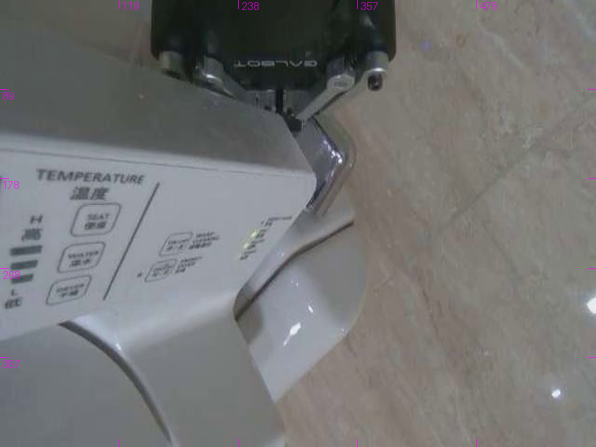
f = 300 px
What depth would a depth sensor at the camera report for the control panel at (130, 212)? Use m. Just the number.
0.105
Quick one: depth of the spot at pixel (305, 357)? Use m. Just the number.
0.267
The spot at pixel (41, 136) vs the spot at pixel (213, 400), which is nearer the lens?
spot at pixel (41, 136)
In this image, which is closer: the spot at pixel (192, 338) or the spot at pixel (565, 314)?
spot at pixel (192, 338)
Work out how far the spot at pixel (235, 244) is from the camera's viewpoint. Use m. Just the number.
0.169
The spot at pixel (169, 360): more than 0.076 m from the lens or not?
yes
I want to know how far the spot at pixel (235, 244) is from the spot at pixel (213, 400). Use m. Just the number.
0.073
